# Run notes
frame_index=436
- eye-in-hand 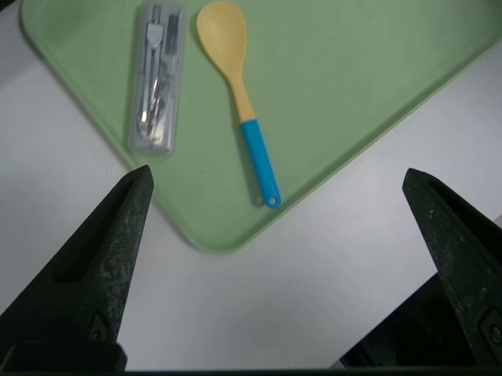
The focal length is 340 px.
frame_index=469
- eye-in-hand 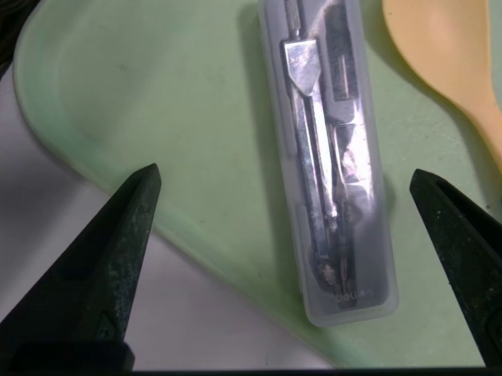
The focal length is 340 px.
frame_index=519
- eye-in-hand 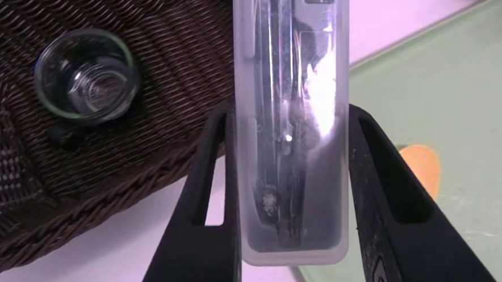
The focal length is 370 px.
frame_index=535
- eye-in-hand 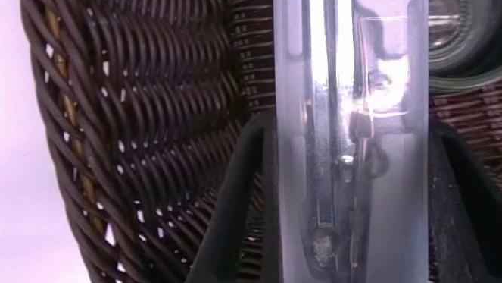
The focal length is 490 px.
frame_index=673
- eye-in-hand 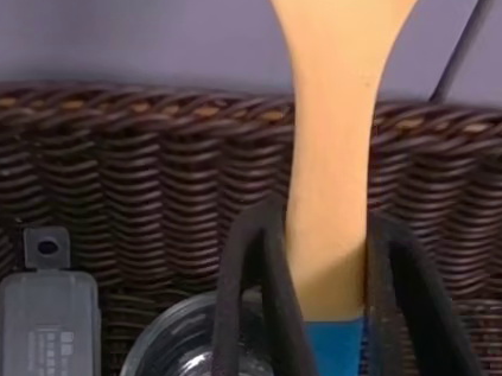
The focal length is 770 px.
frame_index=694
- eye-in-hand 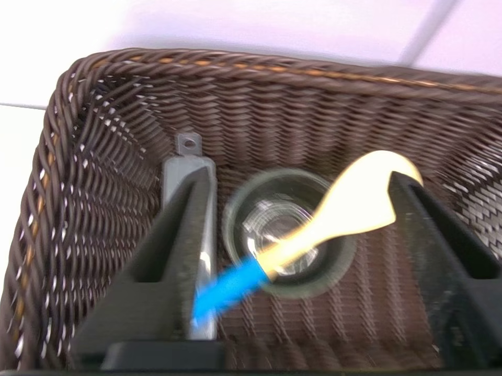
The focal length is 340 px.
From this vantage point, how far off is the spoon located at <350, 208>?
Around 19.1 centimetres
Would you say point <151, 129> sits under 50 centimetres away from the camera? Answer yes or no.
Yes
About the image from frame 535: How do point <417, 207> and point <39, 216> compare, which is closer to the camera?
Point <417, 207>
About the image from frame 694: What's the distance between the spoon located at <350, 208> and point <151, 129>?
Around 13.9 centimetres
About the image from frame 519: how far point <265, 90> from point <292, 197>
Around 4.5 centimetres
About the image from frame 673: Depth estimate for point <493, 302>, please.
Around 31.4 centimetres
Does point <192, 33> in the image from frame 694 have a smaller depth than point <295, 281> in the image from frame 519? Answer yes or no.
Yes
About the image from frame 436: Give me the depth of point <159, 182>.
Around 28.5 centimetres
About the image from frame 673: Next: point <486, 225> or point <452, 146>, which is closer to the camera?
Point <452, 146>
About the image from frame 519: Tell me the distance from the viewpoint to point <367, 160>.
Around 12.4 centimetres
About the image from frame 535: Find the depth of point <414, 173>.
Around 14.3 centimetres
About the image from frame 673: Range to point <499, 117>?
Around 24.3 centimetres
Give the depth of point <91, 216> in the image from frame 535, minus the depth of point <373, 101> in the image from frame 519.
-19.1 centimetres
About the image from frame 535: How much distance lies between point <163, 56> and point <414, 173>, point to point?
Around 9.9 centimetres
